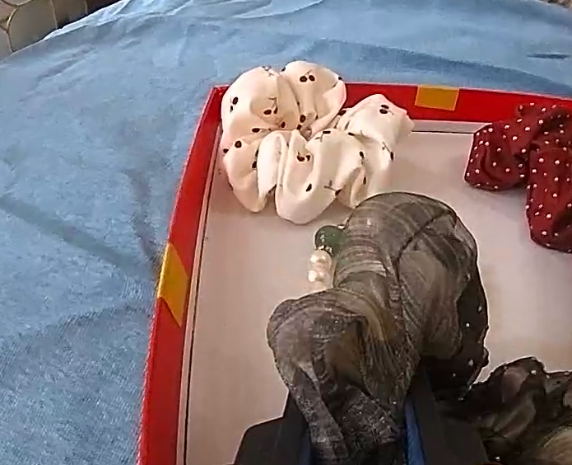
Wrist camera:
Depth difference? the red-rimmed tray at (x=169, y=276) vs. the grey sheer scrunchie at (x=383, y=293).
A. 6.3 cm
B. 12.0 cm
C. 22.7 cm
A.
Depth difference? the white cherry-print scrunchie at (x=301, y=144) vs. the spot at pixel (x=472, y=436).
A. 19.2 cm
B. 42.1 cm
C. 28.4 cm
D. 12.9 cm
D.
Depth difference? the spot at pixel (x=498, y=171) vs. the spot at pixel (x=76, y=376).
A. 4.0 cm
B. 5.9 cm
B.
